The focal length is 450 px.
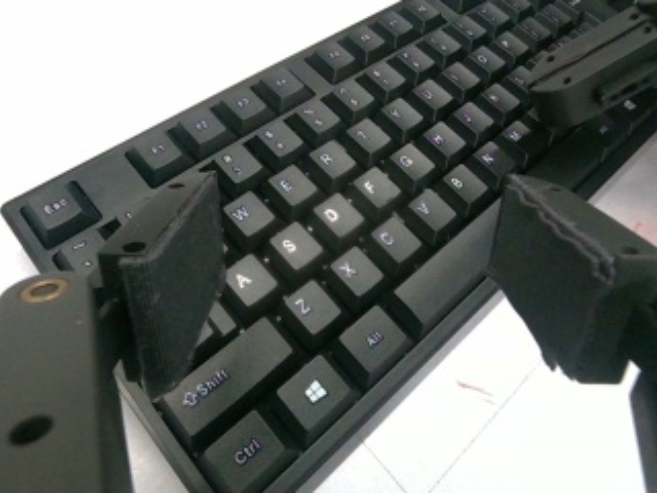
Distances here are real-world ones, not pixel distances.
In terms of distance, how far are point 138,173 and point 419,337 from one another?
110 mm

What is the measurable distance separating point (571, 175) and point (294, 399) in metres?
0.137

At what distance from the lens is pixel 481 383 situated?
15.0 cm

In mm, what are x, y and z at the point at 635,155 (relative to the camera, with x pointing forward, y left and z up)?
(195, -135, 40)

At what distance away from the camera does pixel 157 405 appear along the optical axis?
123 millimetres

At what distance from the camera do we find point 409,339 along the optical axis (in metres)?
0.138

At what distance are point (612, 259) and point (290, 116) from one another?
0.130 metres

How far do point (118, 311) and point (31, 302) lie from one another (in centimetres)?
1.3

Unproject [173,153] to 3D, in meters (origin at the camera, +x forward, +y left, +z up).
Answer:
(0.157, 0.055, 0.033)

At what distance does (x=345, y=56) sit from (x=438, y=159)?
6.1cm

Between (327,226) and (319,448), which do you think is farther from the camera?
(327,226)

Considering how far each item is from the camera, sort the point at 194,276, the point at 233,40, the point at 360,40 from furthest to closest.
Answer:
the point at 233,40 > the point at 360,40 > the point at 194,276

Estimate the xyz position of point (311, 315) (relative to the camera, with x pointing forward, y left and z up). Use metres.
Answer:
(0.135, 0.005, -0.021)

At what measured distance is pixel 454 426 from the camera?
0.142m

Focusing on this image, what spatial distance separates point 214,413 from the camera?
120 mm

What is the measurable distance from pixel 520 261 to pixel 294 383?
2.71 inches

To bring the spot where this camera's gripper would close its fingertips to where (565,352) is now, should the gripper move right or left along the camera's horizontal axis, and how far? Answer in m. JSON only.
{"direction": "right", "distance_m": 0.040}

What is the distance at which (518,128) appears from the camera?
7.17 inches

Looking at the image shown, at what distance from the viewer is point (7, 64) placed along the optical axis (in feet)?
0.643

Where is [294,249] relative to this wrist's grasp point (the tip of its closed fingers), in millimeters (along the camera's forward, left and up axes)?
(37, 16, -6)

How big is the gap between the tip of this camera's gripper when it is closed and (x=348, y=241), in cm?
4.4

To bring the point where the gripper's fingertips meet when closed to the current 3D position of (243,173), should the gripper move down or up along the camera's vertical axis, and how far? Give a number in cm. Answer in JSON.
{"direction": "up", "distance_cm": 2.1}

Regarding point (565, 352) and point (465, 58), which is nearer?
point (565, 352)

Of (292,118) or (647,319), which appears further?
(292,118)

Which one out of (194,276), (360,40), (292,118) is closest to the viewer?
(194,276)

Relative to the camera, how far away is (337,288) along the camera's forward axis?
0.143m

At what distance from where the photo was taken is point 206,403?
0.396 feet
